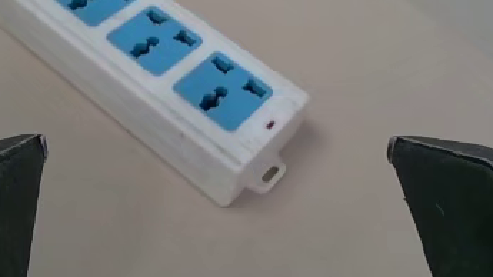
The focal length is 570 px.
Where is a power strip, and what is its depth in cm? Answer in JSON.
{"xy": [189, 93], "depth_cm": 25.1}
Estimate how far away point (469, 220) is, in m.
0.079
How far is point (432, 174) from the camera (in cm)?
8.9
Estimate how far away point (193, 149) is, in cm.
24.4
